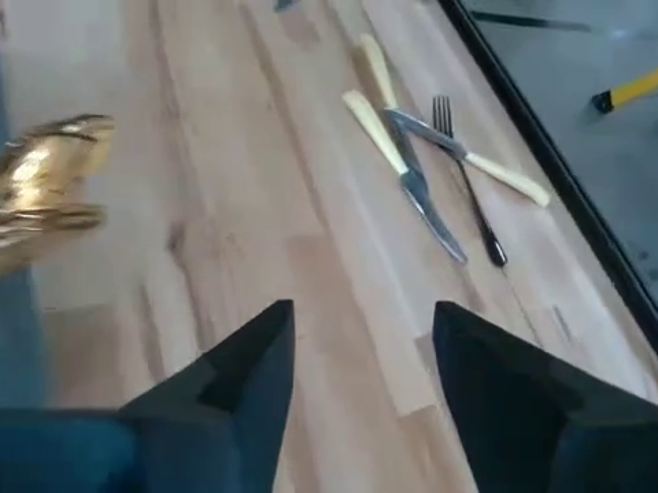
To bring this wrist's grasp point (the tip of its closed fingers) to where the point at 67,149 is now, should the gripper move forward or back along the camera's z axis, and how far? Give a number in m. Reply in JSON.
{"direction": "forward", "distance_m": 0.069}

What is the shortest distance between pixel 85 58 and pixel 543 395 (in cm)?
45.0

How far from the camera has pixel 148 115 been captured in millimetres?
384

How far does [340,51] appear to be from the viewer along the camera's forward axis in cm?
51.6

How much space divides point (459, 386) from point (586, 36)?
9.860 feet

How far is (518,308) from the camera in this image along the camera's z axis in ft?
1.40

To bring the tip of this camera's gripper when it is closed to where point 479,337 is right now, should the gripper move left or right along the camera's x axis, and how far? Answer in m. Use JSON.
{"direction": "right", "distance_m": 0.018}

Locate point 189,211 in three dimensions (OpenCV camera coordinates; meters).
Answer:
(-0.112, -0.028, 0.356)

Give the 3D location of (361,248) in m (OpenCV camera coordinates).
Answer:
(0.028, 0.002, 0.397)

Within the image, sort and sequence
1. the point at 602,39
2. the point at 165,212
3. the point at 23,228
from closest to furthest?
the point at 23,228
the point at 165,212
the point at 602,39

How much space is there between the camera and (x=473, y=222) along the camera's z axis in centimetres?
46.1

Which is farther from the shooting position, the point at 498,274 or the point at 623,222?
the point at 623,222

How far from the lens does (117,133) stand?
1.198 feet

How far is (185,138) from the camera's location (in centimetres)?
38.6

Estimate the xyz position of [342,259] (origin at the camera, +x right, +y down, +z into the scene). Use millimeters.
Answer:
(11, 11, 385)

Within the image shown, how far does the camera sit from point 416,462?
1.064ft

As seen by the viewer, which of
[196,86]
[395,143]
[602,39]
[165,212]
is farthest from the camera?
[602,39]

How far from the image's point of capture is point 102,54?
0.40 m

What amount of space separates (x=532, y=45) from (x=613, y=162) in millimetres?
710

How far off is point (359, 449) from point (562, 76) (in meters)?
2.39

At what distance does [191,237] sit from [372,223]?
16.3 cm

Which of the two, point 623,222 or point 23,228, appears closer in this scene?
point 23,228

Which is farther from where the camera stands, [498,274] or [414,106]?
[414,106]

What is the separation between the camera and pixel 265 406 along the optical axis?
73mm

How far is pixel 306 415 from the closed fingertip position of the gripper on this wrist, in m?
0.23

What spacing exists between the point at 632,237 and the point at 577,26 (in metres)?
1.41

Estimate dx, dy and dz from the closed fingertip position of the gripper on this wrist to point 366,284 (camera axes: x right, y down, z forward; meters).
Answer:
(0.022, 0.014, 0.272)
